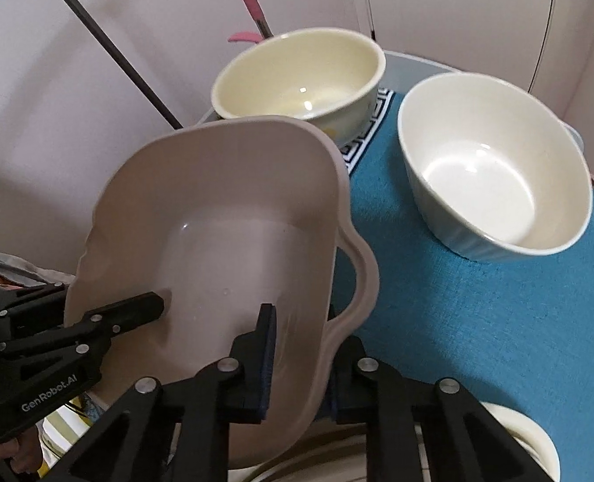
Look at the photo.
1. Tell me the distance from the camera to point (462, 345).
approximately 114 millimeters
2. distance camera the pink basin seen at (228, 230)
approximately 174 millimeters
3. Out of point (500, 156) and point (262, 70), which is closer in?
point (500, 156)
4. camera to the can seen at (348, 25) distance pls
I'd need a view that shows the can, and this one doesn't.
